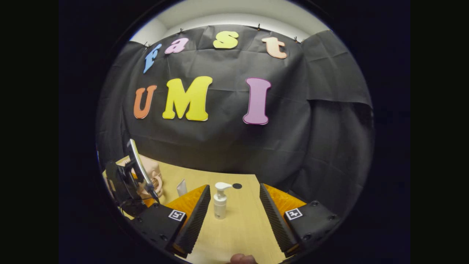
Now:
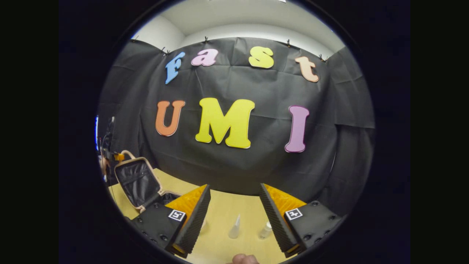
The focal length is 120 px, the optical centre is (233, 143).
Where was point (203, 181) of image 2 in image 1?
[170, 158]
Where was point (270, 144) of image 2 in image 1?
[226, 115]
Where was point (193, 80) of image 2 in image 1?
[164, 66]
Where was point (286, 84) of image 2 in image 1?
[247, 61]
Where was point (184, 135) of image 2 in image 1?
[155, 115]
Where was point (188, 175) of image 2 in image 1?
[159, 153]
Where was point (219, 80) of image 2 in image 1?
[184, 62]
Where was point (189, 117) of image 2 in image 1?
[159, 98]
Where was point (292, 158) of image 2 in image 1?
[255, 132]
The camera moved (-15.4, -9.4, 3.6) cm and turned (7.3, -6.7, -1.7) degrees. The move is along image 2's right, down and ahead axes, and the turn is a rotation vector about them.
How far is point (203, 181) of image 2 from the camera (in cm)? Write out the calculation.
Match in image 1: (170, 158)
Lens distortion: too large to triangulate
Depth by eye ≈ 80.9 cm
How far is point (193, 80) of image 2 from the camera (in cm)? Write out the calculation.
Match in image 1: (164, 66)
Lens distortion: too large to triangulate
Depth by eye ≈ 74.2 cm
